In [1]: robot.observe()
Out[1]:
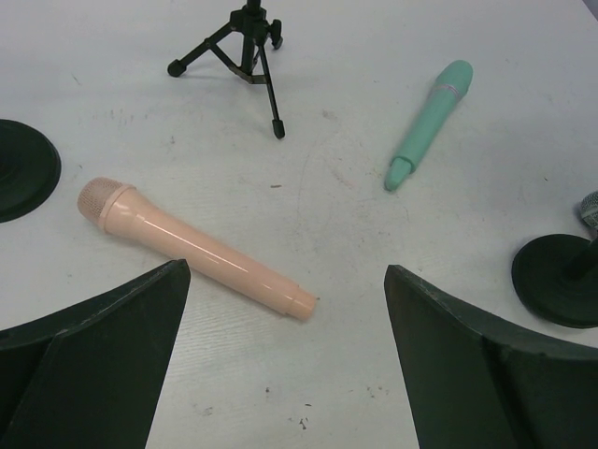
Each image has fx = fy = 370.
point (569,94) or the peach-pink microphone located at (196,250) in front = peach-pink microphone located at (196,250)
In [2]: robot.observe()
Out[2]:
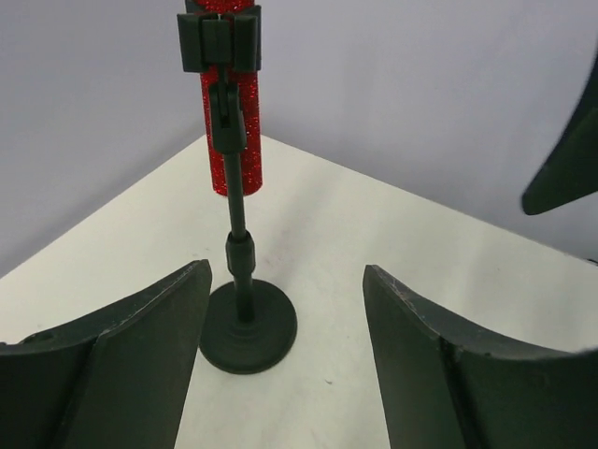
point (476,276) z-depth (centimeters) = 47
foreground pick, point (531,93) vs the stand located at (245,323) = stand located at (245,323)
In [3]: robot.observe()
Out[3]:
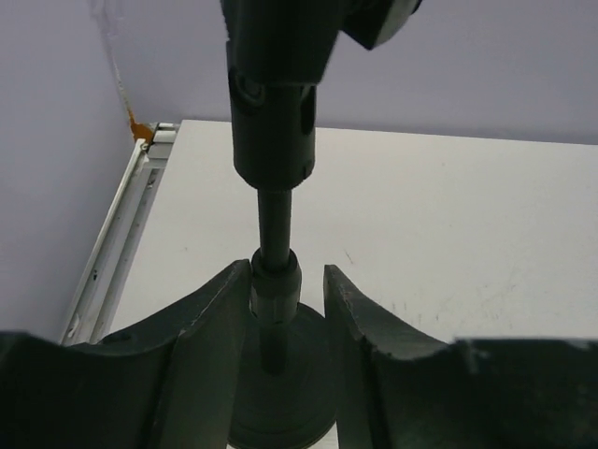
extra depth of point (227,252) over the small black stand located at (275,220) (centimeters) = 20
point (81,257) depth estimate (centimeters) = 36
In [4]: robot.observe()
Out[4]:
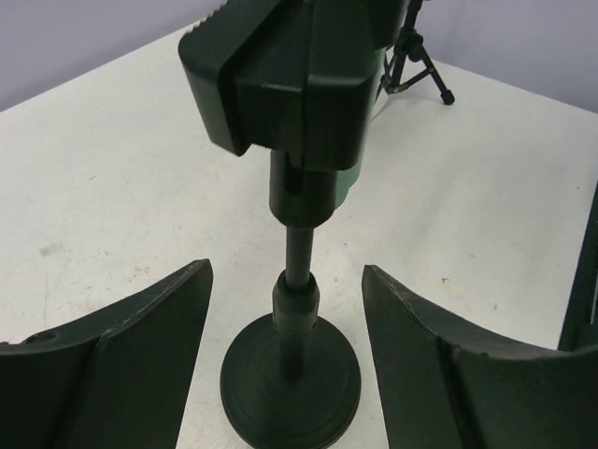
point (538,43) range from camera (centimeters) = 58
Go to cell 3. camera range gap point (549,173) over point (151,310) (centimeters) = 13
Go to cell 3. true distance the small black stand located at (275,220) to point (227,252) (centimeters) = 21
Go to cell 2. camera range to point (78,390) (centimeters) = 6
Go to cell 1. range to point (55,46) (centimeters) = 42
